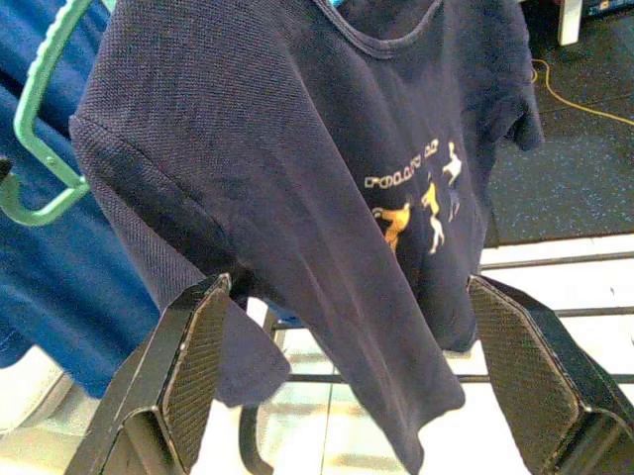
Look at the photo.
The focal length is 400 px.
If you stretched a string from the point at (538,357) straight to the navy shirt at (327,168), how long would it be?
Answer: 15.4 cm
Tell me the distance from the viewpoint to the point at (595,298).
Answer: 75.3 cm
Quick one: depth of the navy shirt at (327,168)?
Answer: 21.6 cm
Depth to the point at (563,348), please.
Answer: 7.7 cm
What depth does the camera see the point at (538,357) at?
Answer: 7.9 cm
The point at (165,340) is how far from the camera?
Answer: 8.0 cm
